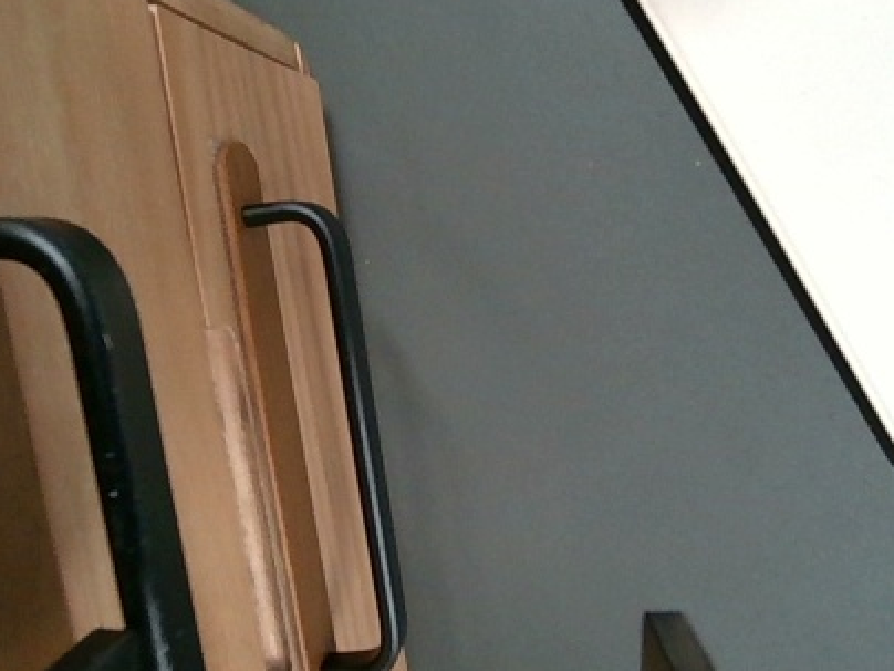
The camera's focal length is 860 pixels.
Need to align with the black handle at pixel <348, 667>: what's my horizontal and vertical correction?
Left by 22mm, down by 81mm
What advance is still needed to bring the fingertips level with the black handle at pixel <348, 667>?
134mm
